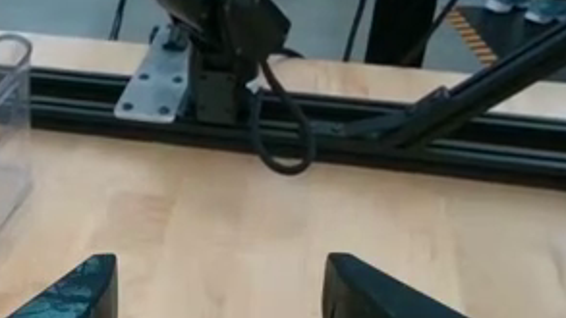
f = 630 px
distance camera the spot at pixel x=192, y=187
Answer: 18.1 in
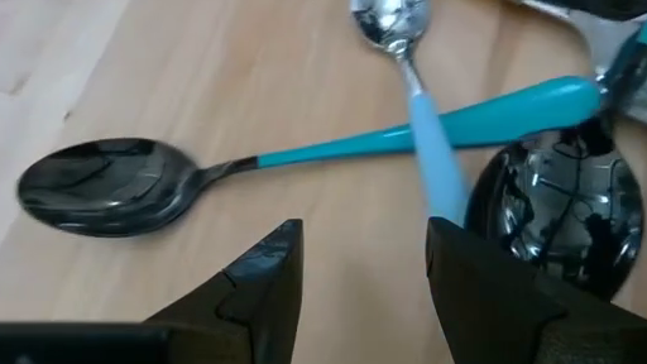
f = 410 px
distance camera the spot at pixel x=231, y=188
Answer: 6.1 in
